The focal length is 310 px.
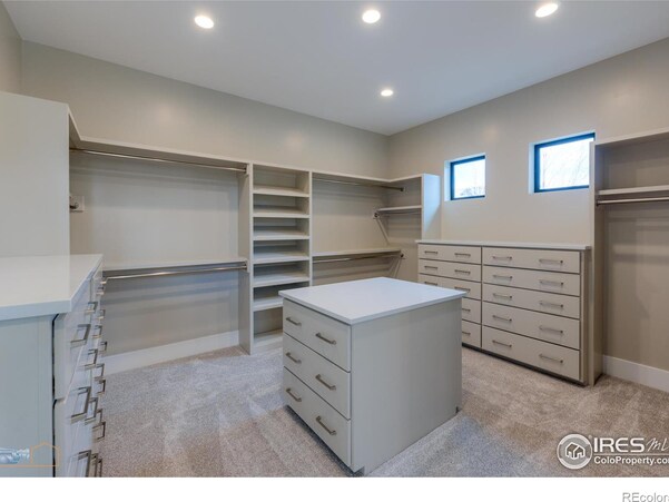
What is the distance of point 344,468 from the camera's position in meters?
1.58

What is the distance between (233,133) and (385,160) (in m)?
2.32

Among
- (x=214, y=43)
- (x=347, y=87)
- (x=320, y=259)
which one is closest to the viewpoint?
(x=214, y=43)

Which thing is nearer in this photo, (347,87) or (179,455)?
(179,455)

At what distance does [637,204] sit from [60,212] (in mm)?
4075

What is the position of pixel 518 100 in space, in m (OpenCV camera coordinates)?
(1.89, -1.55, 3.16)

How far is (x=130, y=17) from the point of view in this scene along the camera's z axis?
2094mm

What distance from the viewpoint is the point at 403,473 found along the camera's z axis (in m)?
1.55

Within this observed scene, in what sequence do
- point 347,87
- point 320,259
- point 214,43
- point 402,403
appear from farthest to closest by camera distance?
point 320,259, point 347,87, point 214,43, point 402,403

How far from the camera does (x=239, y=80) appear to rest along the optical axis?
9.71 ft

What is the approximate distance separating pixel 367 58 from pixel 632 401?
10.9 feet

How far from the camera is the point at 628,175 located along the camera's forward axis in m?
2.49

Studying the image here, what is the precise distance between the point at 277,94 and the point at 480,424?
341 cm

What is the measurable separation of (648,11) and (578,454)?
2826 millimetres

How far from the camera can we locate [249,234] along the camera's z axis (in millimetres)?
3039

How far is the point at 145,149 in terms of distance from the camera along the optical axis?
252 cm

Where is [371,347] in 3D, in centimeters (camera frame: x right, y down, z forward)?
(18, 49, 155)

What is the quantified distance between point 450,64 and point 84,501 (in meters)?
3.38

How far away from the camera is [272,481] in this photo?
94 centimetres

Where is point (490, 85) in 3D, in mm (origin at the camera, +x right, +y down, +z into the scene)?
(1550, -1650, 3047)

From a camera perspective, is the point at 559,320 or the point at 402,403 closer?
the point at 402,403

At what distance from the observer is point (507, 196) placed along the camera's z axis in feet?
10.8

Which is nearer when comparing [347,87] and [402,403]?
[402,403]
